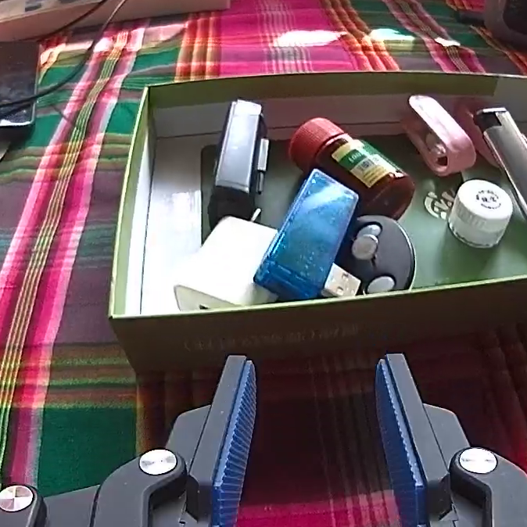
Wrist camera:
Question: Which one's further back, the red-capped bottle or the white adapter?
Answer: the red-capped bottle

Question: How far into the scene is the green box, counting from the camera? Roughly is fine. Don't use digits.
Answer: seven inches

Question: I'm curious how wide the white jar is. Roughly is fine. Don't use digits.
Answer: one inch

